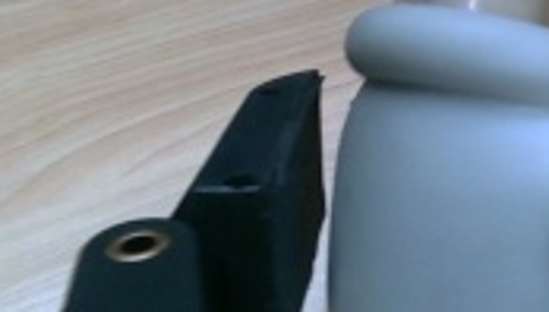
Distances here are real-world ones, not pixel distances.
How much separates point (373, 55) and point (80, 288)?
41 millimetres

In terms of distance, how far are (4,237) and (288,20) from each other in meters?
0.159

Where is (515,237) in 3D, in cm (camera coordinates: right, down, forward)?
(2.8, 0.9, 7.6)

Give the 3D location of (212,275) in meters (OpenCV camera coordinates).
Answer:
(-0.006, 0.013, 0.079)

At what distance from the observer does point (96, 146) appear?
1.053 ft

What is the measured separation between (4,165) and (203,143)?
3.27 inches

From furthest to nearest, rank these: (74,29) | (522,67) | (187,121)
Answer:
1. (74,29)
2. (187,121)
3. (522,67)

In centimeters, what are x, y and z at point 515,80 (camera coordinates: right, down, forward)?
(2.8, -0.9, 7.7)

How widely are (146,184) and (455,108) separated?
243 millimetres

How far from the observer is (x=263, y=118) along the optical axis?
9.3 centimetres

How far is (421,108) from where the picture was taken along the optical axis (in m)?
0.081

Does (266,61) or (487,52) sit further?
(266,61)

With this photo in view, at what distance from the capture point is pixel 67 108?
0.332 metres

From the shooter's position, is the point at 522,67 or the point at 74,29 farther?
the point at 74,29

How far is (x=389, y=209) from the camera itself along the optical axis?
8.1 cm

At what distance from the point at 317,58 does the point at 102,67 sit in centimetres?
10.1

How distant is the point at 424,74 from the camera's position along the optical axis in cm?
8.0

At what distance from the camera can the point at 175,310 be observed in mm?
64

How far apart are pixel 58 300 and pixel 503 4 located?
0.800ft

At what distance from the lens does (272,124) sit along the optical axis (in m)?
0.090

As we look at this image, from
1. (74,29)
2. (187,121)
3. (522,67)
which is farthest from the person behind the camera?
(74,29)

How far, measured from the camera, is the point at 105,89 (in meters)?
0.336

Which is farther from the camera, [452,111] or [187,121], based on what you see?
[187,121]
